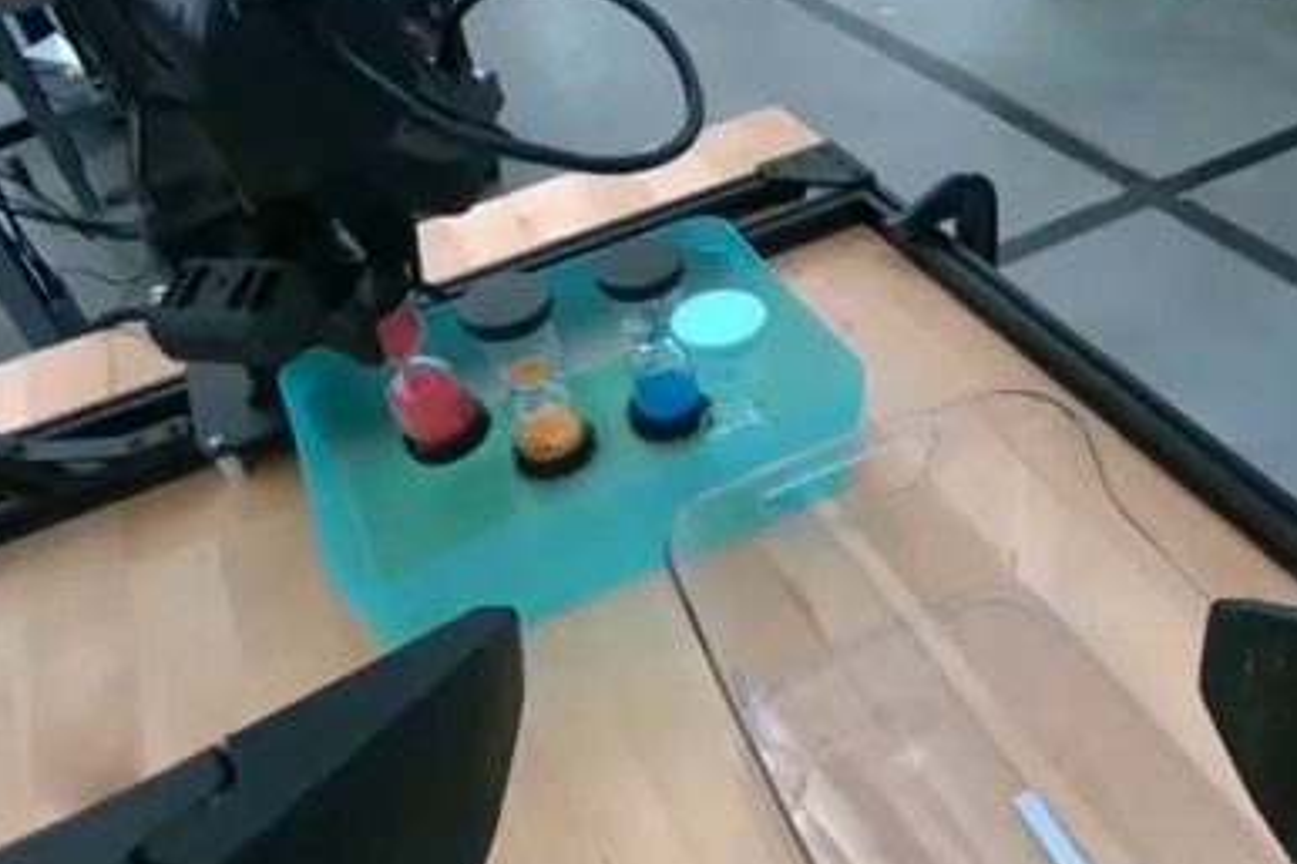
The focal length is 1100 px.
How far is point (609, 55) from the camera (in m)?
3.08
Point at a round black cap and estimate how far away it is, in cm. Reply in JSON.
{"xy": [505, 304], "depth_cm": 52.1}
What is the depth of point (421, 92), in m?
0.40
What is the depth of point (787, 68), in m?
2.91
